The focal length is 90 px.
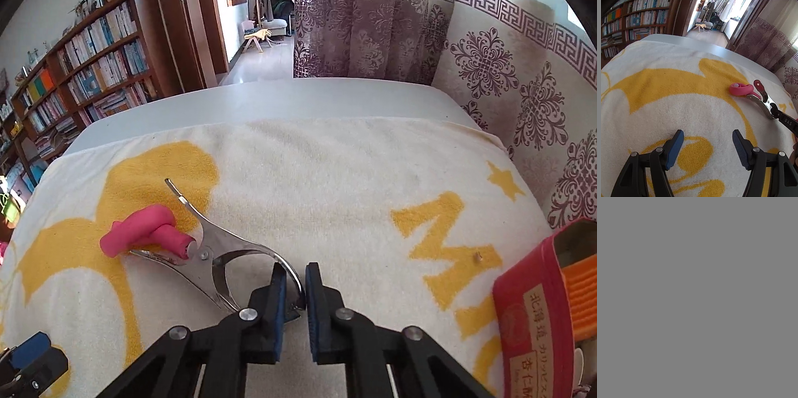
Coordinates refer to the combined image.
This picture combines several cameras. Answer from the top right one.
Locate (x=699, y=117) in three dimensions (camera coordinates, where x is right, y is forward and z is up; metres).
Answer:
(0.000, 0.144, -0.029)

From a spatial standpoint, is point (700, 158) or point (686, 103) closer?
point (700, 158)

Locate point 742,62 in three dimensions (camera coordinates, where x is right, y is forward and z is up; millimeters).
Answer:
(177, 344, 158)

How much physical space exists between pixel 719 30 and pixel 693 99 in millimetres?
4603

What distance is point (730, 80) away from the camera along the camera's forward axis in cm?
22.5

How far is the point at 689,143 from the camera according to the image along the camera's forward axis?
0.115 meters

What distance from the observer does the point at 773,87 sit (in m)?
0.292

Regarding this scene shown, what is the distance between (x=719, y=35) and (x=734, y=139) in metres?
3.850

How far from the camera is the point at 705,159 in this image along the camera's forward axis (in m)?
0.105

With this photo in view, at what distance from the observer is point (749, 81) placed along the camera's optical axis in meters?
0.254

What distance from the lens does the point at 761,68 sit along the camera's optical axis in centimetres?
39.0

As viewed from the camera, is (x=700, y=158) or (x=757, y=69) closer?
(x=700, y=158)

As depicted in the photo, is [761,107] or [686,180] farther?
[761,107]

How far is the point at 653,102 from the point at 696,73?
0.379ft

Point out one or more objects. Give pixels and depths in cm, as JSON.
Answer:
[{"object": "towel", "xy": [661, 98], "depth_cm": 14.7}, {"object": "clamp", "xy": [762, 104], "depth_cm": 18.0}]

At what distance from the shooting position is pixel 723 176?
93 mm

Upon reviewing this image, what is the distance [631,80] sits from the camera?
15.2cm

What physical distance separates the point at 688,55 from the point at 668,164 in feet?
0.855
